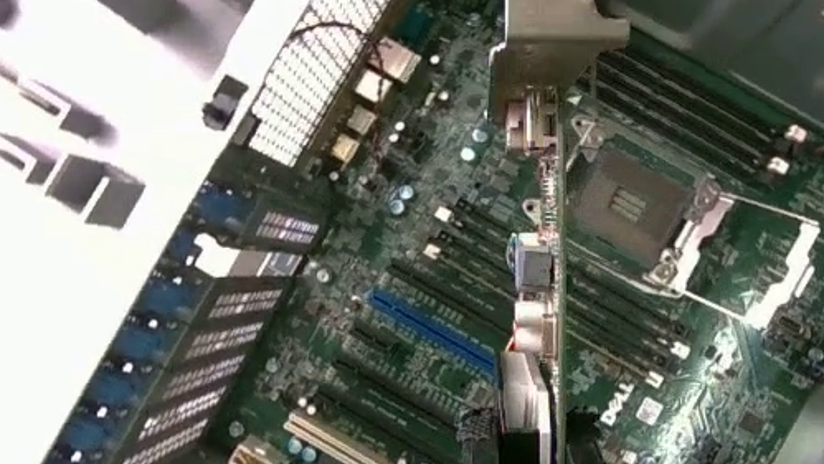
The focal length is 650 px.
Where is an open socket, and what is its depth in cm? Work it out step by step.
Location: (643, 197)
Opposite edges: (581, 185), (803, 291)
Size in the image = √((803 - 581)² + (291 - 185)²) = 246 px
Actual size ≈ 12.7 cm
Depth = focal length · actual size / size in the image = 650 · 12.7 / 246 = 33.6 cm
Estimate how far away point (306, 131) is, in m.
0.324
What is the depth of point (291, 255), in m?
0.342
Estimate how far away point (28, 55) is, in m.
0.388
